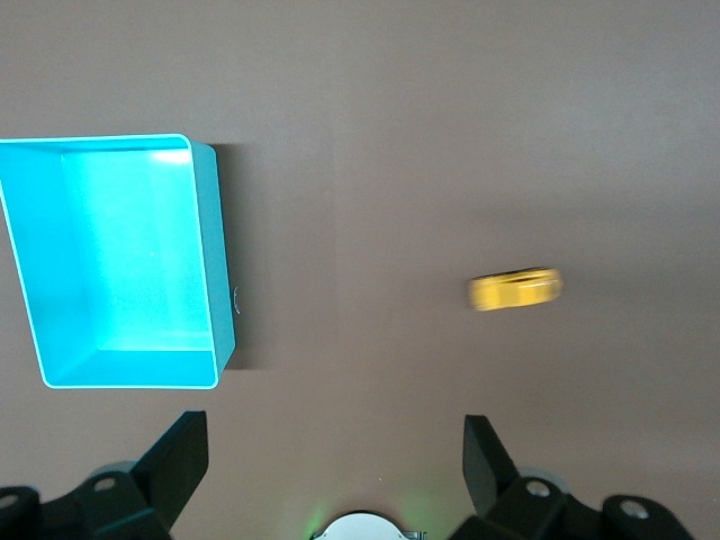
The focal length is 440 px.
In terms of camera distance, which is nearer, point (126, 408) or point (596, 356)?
point (596, 356)

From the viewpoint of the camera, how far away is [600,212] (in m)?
0.593

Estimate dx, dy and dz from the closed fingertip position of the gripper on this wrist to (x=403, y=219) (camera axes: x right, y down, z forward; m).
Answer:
(0.066, -0.138, 0.442)

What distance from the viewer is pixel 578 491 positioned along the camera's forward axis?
705mm

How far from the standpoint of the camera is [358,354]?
0.660 metres

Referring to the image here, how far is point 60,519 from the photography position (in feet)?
0.329

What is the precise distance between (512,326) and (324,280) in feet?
0.929

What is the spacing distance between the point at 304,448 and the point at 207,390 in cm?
18.0

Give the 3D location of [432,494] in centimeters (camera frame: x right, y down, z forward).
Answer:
(11.4, 36.3, 71.7)

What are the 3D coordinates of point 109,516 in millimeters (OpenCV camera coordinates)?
(-56, 53, 95)

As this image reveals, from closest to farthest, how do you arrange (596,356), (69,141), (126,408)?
1. (69,141)
2. (596,356)
3. (126,408)

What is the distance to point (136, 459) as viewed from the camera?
723 millimetres

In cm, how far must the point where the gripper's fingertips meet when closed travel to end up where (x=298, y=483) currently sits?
63.4

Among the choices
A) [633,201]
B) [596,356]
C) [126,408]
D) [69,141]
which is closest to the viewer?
[69,141]

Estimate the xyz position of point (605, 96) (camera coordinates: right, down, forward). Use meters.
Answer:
(0.312, -0.230, 0.556)

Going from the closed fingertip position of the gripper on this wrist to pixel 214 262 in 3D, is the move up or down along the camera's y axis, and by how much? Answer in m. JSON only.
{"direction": "up", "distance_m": 0.078}

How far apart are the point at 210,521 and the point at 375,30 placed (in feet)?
2.666

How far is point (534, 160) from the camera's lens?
58.0cm

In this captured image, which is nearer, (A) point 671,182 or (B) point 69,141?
(B) point 69,141

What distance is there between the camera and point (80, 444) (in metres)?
0.720

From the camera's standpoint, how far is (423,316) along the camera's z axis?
0.641m

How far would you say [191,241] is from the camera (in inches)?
24.73

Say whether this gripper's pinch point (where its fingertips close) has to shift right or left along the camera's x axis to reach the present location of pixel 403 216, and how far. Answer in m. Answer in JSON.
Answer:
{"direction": "right", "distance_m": 0.065}

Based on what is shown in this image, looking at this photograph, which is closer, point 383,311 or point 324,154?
point 324,154

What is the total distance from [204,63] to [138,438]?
1.925 ft

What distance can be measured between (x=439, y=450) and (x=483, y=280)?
0.946ft

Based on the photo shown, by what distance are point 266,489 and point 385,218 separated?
0.495m
